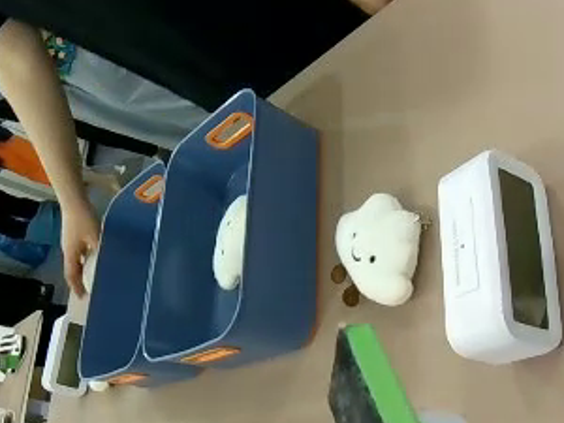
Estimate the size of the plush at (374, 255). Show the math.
Physical size ≈ 9.0 cm
Edge pixels: (369, 297), (383, 194)
Apparent size = √((383 - 369)² + (297 - 194)²) = 104 px
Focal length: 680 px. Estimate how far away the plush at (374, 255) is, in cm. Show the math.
Depth = focal length × physical size / apparent size = 680 × 9.0 / 104 = 58.8 cm
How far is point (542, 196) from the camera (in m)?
0.449
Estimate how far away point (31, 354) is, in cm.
207.1
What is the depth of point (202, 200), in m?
0.856
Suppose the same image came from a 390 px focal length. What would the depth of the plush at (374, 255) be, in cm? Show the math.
Depth = focal length × physical size / apparent size = 390 × 9.0 / 104 = 33.8 cm
